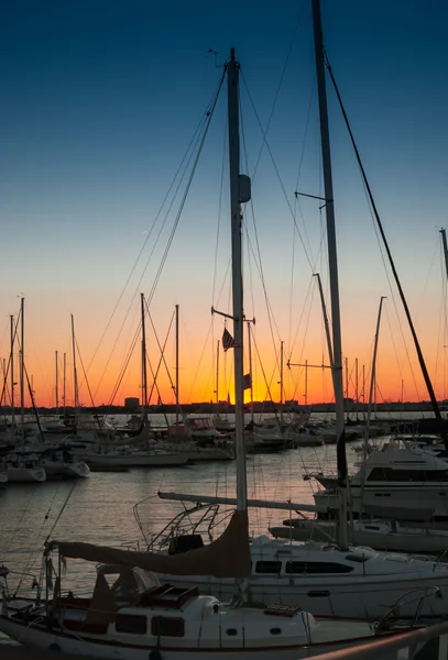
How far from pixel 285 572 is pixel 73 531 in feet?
63.4

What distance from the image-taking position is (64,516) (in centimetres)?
4006

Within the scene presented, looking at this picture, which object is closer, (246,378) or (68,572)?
(246,378)

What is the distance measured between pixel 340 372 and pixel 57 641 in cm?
1102

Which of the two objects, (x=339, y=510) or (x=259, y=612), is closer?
(x=259, y=612)

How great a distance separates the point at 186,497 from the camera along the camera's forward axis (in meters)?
23.2

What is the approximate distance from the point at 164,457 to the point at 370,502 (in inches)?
1295

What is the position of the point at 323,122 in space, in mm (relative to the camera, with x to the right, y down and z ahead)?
(3044, -6376, 22578)

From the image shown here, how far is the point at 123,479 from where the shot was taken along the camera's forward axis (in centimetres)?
5762

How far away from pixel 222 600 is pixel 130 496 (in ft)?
98.7

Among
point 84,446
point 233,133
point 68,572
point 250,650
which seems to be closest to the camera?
point 250,650

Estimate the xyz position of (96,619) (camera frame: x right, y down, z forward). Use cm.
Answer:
(-243, 552, 1399)

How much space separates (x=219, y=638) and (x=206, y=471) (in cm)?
5040

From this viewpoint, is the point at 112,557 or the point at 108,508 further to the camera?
the point at 108,508

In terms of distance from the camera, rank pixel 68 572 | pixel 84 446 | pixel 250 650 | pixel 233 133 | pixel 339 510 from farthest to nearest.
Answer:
pixel 84 446
pixel 68 572
pixel 339 510
pixel 233 133
pixel 250 650

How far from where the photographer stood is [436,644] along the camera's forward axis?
404cm

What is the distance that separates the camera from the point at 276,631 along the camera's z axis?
13.5 m

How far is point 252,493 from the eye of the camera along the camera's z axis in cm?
4881

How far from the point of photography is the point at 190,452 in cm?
6844

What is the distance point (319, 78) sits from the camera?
22656mm

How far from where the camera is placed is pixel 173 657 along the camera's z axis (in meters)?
13.2

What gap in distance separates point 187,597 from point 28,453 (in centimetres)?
4603

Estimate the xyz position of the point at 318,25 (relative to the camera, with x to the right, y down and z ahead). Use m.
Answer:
(2.94, -9.45, 22.81)
